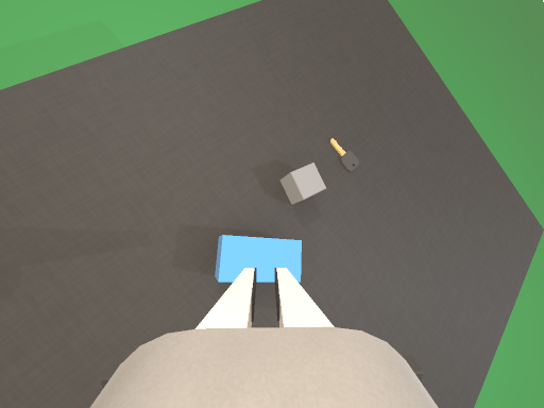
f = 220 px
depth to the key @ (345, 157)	26.1 centimeters.
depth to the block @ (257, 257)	17.7 centimeters.
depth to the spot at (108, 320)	16.2 centimeters.
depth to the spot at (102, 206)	17.4 centimeters.
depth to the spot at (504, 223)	35.1 centimeters.
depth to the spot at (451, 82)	155.9 centimeters.
